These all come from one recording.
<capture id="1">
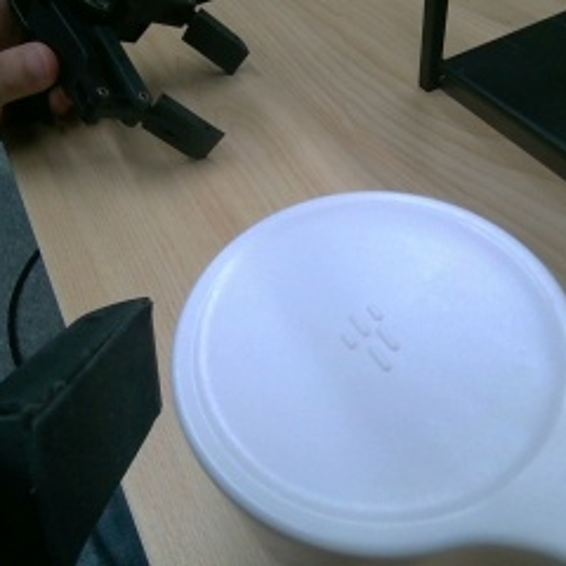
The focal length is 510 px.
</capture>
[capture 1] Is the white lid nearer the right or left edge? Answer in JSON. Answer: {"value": "right"}
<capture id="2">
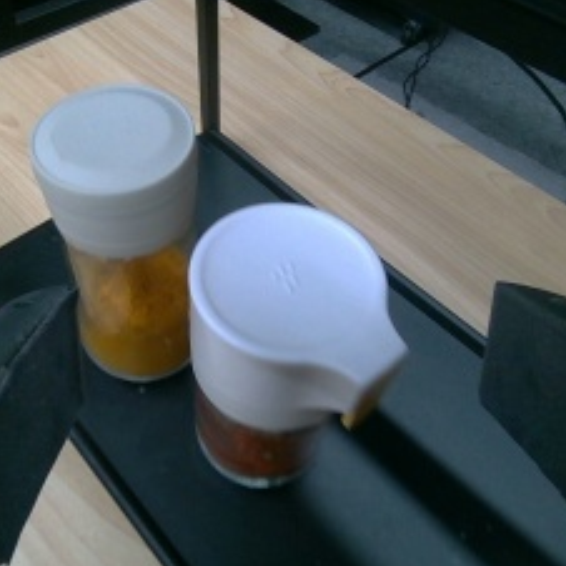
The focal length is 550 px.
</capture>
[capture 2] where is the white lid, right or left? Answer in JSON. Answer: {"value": "left"}
